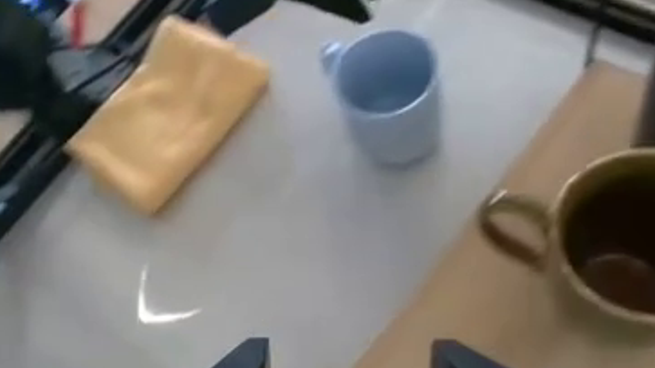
If the camera were level and pointing due north, would the handle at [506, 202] be toward the east or west?
east
If a plan requires the handle to be left of the gripper in the camera view, is that requirement met?
no
